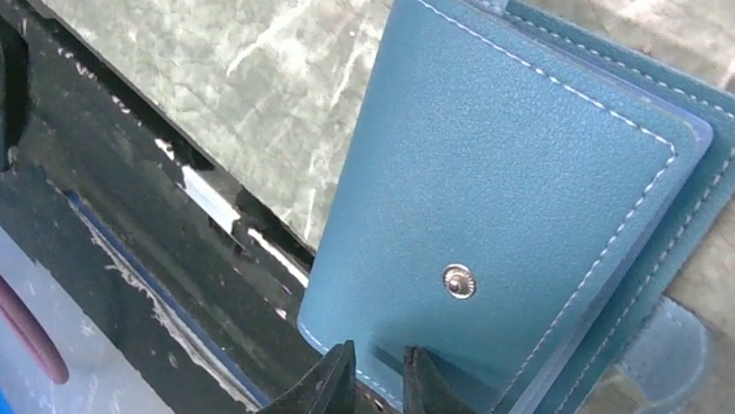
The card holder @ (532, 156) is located 6.8 cm from the end effector's fingertips.
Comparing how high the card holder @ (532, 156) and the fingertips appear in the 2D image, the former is higher.
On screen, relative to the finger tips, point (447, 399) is lower.
